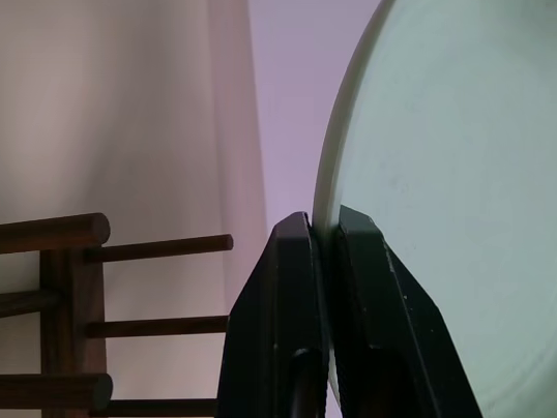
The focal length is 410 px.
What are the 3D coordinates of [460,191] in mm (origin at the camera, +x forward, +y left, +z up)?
(132, -59, 6)

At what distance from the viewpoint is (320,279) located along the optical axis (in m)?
0.075

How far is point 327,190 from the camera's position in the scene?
8.1cm

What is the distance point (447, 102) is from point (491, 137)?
2.6cm

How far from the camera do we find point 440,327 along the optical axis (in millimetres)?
66

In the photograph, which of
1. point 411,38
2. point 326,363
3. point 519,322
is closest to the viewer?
point 326,363

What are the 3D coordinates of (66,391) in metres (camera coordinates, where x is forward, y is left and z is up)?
(0.114, 0.059, -0.051)

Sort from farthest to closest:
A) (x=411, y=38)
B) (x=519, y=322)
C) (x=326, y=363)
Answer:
(x=519, y=322) > (x=411, y=38) > (x=326, y=363)

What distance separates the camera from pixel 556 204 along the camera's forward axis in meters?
0.166

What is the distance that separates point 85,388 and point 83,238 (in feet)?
0.136

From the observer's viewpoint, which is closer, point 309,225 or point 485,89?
point 309,225

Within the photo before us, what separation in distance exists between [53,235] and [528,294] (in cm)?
17.2

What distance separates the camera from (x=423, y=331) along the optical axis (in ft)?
0.213

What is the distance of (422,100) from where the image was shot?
0.118 metres

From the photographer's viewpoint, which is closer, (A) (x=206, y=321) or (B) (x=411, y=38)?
(B) (x=411, y=38)

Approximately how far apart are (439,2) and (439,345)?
0.093 metres

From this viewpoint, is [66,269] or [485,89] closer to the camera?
[485,89]

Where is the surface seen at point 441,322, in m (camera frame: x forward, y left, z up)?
(0.067, -0.027, -0.018)

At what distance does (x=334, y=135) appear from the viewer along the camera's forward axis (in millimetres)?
79

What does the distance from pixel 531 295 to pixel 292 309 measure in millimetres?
140

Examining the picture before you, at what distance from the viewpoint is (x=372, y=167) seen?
0.110 meters

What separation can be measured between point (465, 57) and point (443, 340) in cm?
9.4

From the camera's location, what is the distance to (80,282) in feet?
0.695
